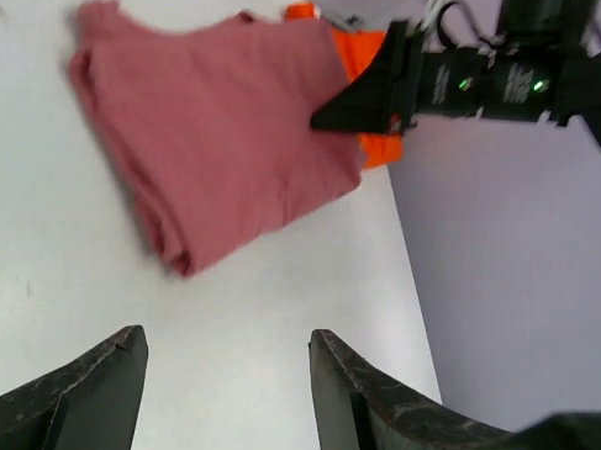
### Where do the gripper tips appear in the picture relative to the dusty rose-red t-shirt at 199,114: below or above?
below

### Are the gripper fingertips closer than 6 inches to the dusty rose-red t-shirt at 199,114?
no

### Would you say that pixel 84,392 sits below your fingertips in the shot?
yes

